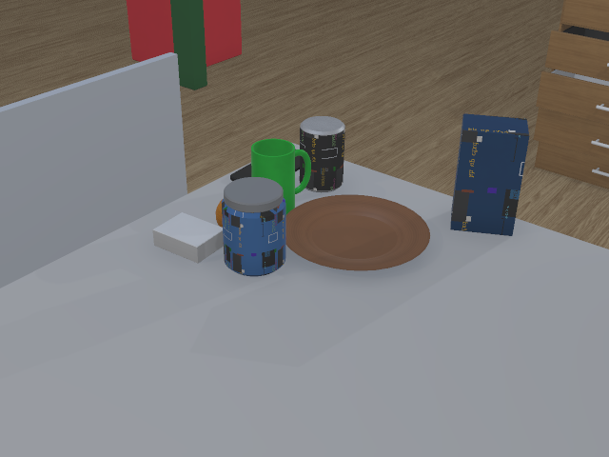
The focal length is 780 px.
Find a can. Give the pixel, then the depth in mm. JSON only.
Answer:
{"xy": [323, 152], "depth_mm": 1265}

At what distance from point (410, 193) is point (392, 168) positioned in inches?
63.25

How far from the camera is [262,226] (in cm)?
104.2

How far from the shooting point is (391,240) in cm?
116.8

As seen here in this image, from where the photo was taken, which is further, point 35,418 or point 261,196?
point 261,196

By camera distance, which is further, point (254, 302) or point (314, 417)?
point (254, 302)

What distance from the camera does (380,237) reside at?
1175 mm

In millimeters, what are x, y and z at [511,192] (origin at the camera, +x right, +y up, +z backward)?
(306, 53, -1154)

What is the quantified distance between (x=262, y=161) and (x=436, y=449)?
525 millimetres

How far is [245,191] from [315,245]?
0.156m

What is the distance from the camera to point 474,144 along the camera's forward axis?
3.700 feet

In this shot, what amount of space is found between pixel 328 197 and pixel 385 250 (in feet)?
0.537

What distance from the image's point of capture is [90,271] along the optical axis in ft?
3.585

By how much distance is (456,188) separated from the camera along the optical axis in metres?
1.167

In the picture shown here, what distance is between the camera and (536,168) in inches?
114.38

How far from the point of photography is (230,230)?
3.466 ft

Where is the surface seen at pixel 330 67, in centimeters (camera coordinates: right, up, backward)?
(13.0, 80.0, -387.6)

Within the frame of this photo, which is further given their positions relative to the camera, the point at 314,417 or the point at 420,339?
the point at 420,339
